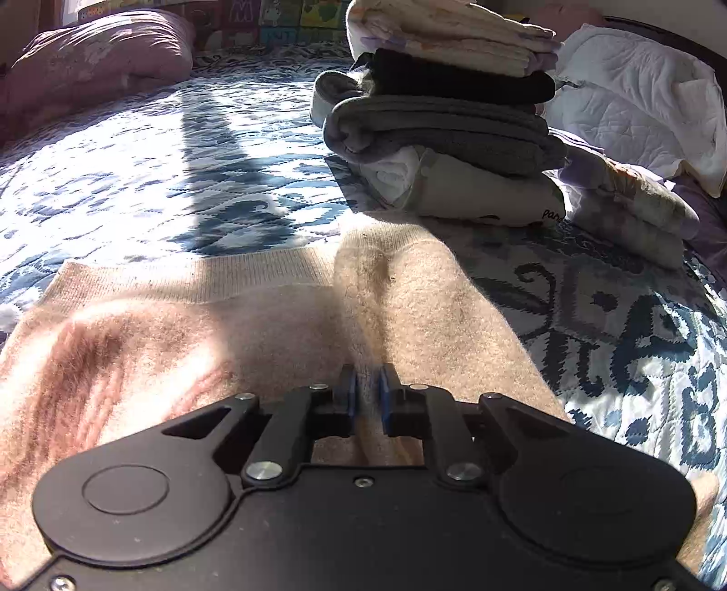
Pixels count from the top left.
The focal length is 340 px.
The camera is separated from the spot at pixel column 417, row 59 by 25.3 cm.
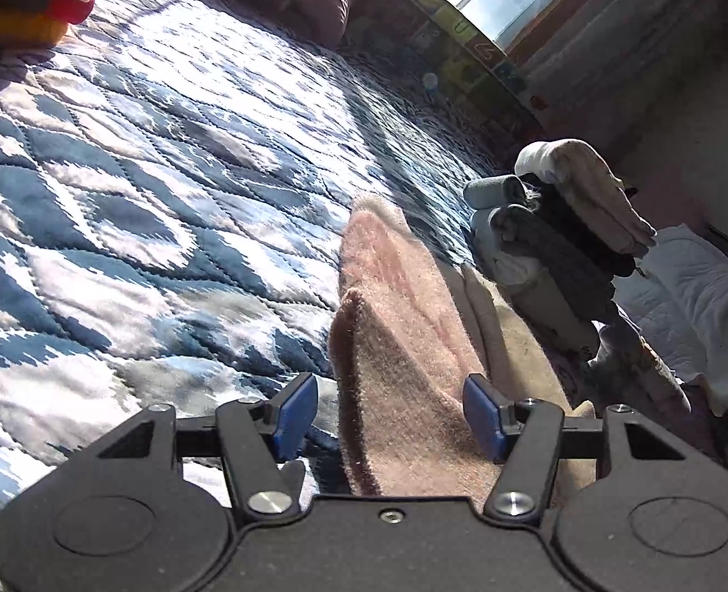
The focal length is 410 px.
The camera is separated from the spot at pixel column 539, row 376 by 32.2 cm.
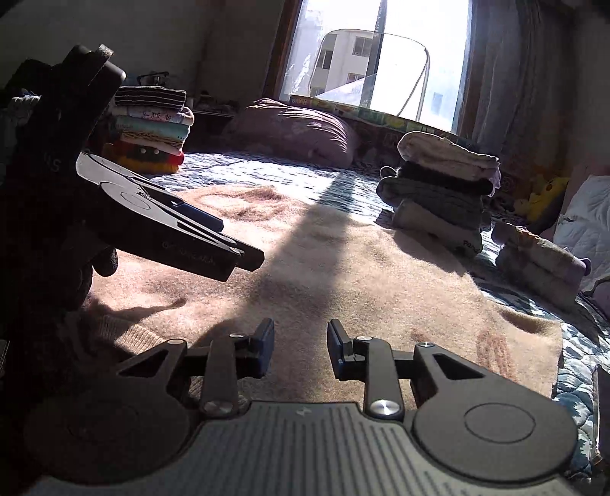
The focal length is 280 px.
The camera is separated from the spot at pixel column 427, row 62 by 141.3 cm.
